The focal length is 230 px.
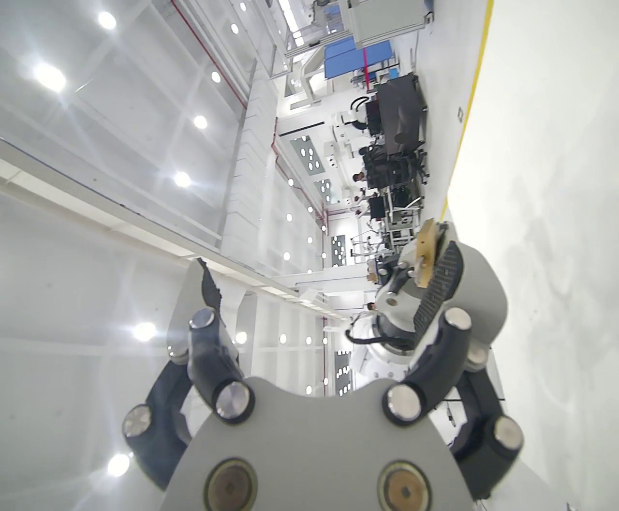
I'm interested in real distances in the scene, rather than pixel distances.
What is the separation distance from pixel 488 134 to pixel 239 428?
526 millimetres

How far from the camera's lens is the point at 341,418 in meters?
0.07

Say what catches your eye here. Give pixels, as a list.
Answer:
- lock (427, 253)

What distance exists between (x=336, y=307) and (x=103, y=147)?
6.84 m

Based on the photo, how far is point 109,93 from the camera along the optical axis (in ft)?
9.93

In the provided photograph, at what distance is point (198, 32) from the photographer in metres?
4.54

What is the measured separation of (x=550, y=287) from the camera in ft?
0.91

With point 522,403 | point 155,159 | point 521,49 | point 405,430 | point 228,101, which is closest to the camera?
point 405,430

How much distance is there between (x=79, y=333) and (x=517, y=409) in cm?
357.3

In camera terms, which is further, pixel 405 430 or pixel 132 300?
pixel 132 300

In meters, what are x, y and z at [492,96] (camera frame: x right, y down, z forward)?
(0.294, -0.239, 0.357)

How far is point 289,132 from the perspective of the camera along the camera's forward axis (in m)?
7.08

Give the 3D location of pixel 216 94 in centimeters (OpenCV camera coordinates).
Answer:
(-213.4, -335.0, 504.3)

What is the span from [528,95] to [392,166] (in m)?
4.67

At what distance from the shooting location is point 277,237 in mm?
6956

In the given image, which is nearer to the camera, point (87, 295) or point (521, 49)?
point (521, 49)

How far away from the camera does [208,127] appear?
4.81 m

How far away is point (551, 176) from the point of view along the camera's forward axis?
0.25 meters
